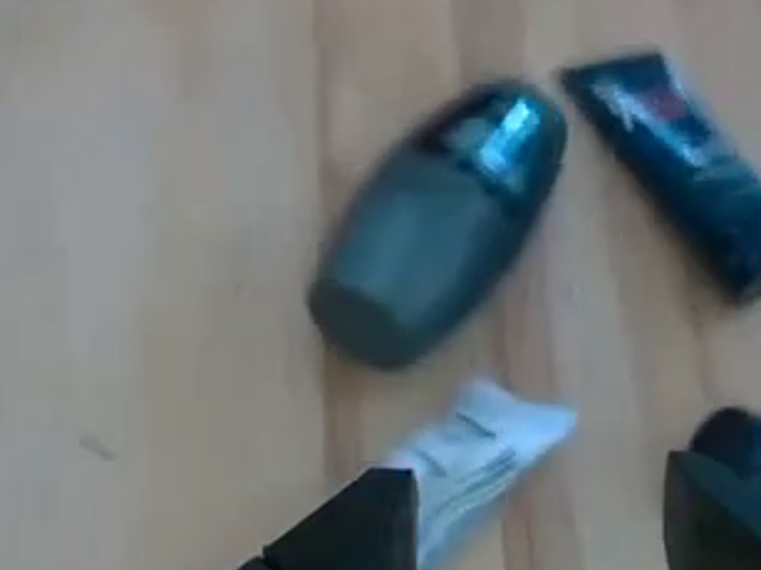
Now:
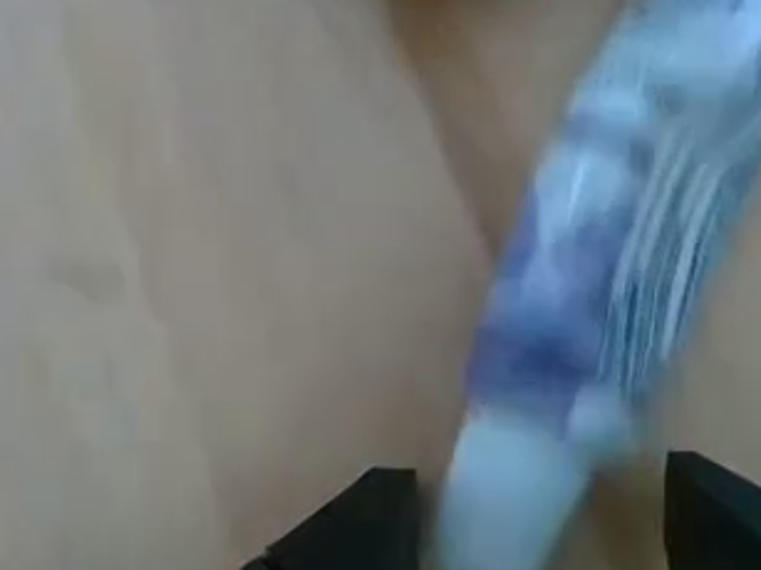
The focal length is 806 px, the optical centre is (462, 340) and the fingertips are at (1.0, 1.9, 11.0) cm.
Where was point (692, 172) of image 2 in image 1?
[447, 504]
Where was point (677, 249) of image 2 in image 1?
[422, 543]
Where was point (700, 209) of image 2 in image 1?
[442, 526]
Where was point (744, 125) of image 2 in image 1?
[476, 492]
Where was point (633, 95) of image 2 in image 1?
[420, 462]
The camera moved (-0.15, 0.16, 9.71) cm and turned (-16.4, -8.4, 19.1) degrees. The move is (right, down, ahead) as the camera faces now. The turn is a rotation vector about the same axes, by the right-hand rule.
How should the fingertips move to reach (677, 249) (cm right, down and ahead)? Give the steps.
Same point in image 1: (422, 543)
Lens distortion: small
Without the rotation = (422, 543) rotated by (16.4, 8.4, -19.1) degrees = (568, 295)
Parallax in x = 568 − 677 = -109 px
Pixels from centre = 568 − 462 = 106 px
Depth = (focal length × move right − pixels from centre × move ahead) / parallax = (806 × (-0.15) − 106 × 9.71) / (-109) = (-120.9 − 1029.26) / (-109) = -1150.16 / (-109) = 10.6 cm
Right of the camera = (x − centre x) × depth / focal length = (677 − 462) × 10.6 / 806 = 2.8 cm
Down from the camera = (y − centre y) × depth / focal length = (249 − 340) × 10.6 / 806 = -1.2 cm
Offset = (right, down, depth) − fingertips = (2.8, -1.2, 10.6) − (1.0, 1.9, 11.0) = (1.8, -3.1, -0.4) cm
Between the fingers? no
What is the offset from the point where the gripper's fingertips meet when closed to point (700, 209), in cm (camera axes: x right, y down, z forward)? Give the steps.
Same point in image 1: (442, 526)
Lens distortion: small
Without the rotation = (442, 526) rotated by (16.4, 8.4, -19.1) degrees = (582, 273)
Parallax in x = 582 − 700 = -118 px
Pixels from centre = 582 − 462 = 120 px
Depth = (focal length × move right − pixels from centre × move ahead) / parallax = (806 × (-0.15) − 120 × 9.71) / (-118) = (-120.9 − 1165.2) / (-118) = -1286.1 / (-118) = 10.9 cm
Right of the camera = (x − centre x) × depth / focal length = (700 − 462) × 10.9 / 806 = 3.2 cm
Down from the camera = (y − centre y) × depth / focal length = (209 − 340) × 10.9 / 806 = -1.8 cm
Offset = (right, down, depth) − fingertips = (3.2, -1.8, 10.9) − (1.0, 1.9, 11.0) = (2.2, -3.7, -0.1) cm
Between the fingers? no
